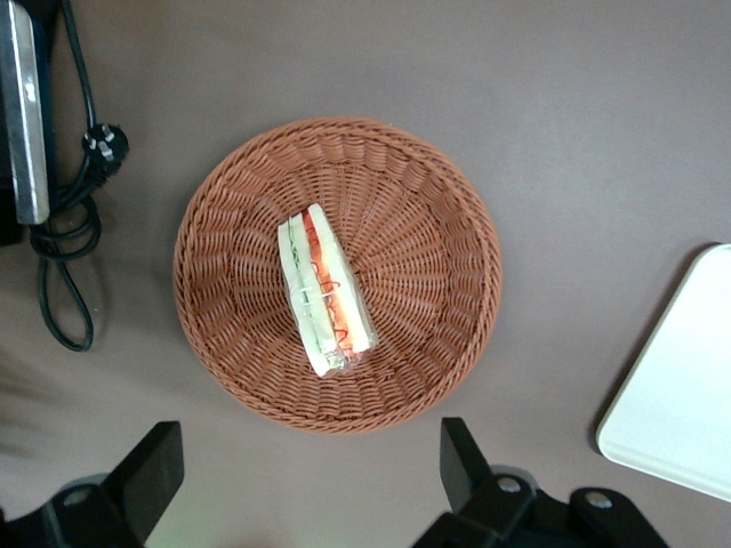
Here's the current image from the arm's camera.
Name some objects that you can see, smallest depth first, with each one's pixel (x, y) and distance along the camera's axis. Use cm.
wrapped sandwich: [337, 332], 33.9 cm
black power cord: [105, 146], 38.2 cm
brown wicker basket: [422, 247], 42.6 cm
white cutting board: [669, 419], 49.0 cm

